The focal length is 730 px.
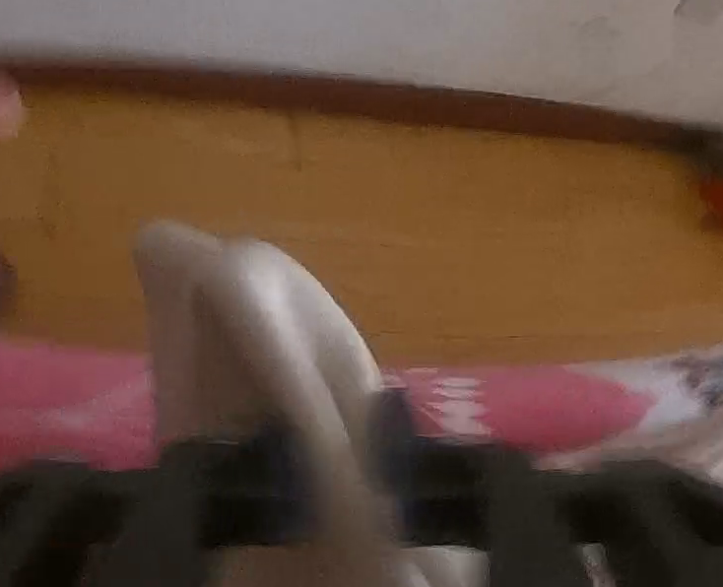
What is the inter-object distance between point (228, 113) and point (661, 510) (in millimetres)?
1055

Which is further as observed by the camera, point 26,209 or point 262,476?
point 26,209

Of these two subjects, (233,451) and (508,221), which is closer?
(233,451)

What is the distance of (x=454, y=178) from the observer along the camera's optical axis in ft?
3.608

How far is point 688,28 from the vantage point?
100.0 cm

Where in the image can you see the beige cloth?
(249, 324)

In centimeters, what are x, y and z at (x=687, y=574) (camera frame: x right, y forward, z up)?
(3.2, 6.4, -2.8)

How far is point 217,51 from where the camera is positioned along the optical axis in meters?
0.982

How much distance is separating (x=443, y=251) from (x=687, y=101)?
0.526 m

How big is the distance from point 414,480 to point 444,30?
3.230 feet

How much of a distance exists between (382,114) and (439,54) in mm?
139

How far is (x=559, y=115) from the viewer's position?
1.159 meters

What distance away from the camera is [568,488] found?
8.6 centimetres

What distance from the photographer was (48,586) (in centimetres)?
6.9

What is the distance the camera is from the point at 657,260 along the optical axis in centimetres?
110.8

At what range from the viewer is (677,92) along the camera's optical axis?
1119 millimetres

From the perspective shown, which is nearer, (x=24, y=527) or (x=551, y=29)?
(x=24, y=527)

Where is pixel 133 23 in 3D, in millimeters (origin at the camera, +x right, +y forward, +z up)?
(-307, 913, 360)
